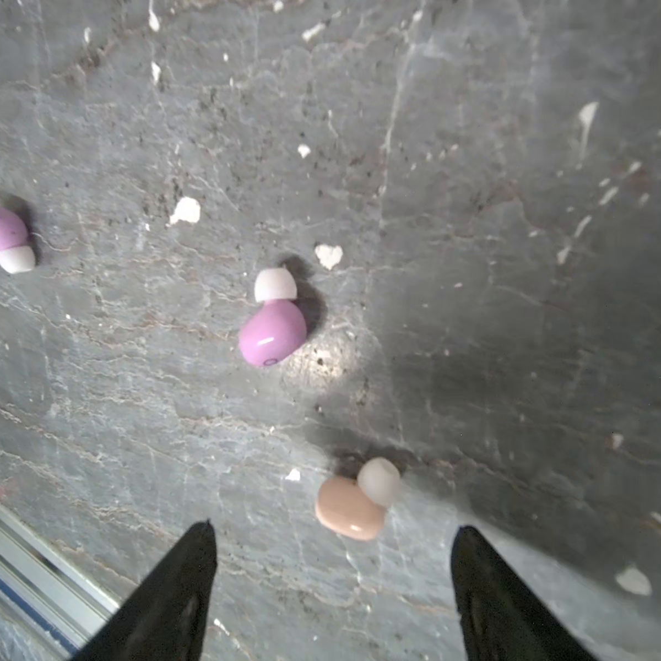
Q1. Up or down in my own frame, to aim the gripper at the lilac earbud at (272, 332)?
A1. up

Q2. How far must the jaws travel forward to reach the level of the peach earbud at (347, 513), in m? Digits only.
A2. 0.016

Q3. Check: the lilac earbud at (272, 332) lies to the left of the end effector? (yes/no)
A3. yes

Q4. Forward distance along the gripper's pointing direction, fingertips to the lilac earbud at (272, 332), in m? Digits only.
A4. 0.030

